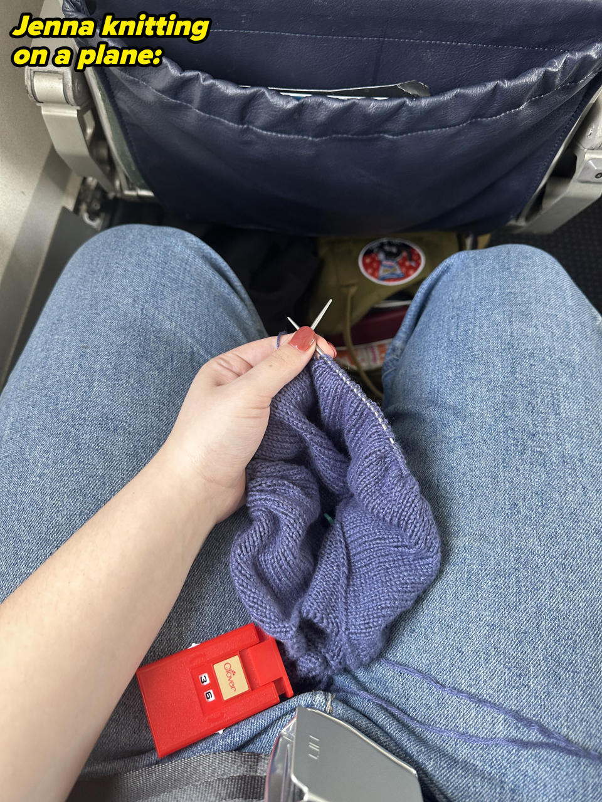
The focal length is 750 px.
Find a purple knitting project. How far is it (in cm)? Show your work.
Location: (332, 525)
Opposite edges: (327, 357), (334, 672)
Span in pixels = √((334 - 327)² + (672 - 357)²) = 315 px
Actual span ≈ 18.0 cm
Depth = focal length · actual span / span in pixels = 750 · 18.0 / 315 = 42.9 cm
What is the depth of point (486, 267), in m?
0.520
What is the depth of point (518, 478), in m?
0.442
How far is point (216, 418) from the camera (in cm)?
41.8
